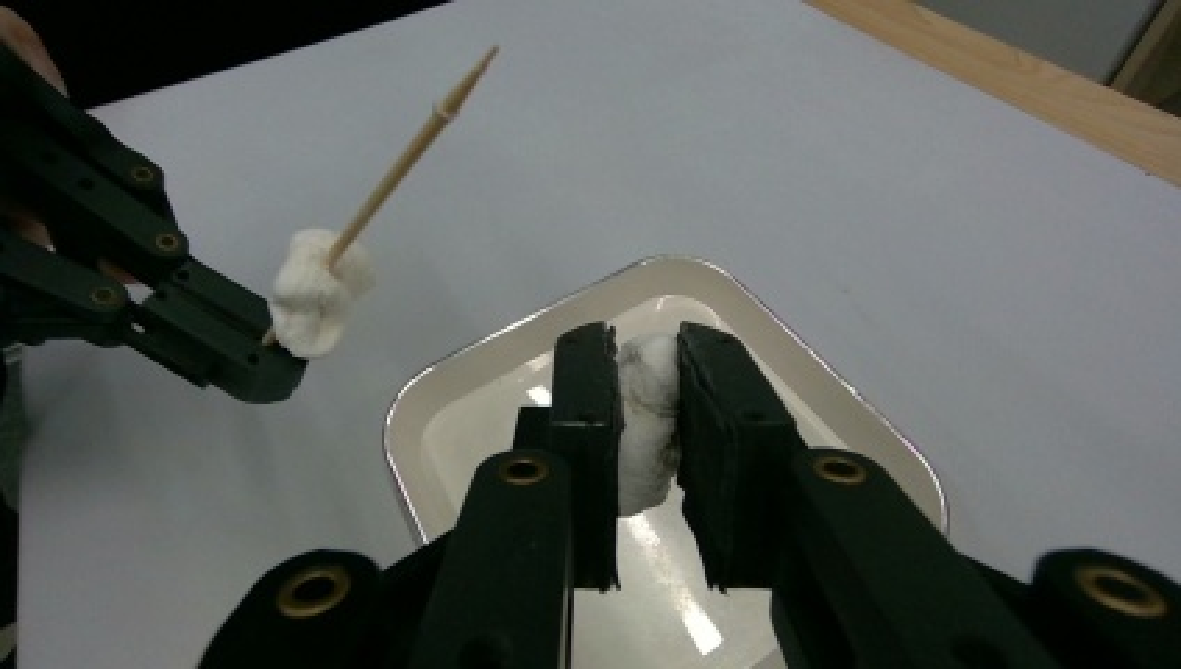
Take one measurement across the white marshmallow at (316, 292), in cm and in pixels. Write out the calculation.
Physical span ≈ 1.4 cm
Opposite edges: (282, 271), (346, 310)
Span in the image = √((346 − 282)² + (310 − 271)²) = 75 px
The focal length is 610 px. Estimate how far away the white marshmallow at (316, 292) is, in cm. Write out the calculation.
Depth = focal length × physical span / span in the image = 610 × 1.4 / 75 = 11.4 cm
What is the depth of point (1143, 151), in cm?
32.4
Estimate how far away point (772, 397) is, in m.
0.080
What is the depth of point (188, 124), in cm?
38.0
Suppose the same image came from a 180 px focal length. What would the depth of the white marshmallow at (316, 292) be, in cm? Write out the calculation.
Depth = focal length × physical span / span in the image = 180 × 1.4 / 75 = 3.4 cm
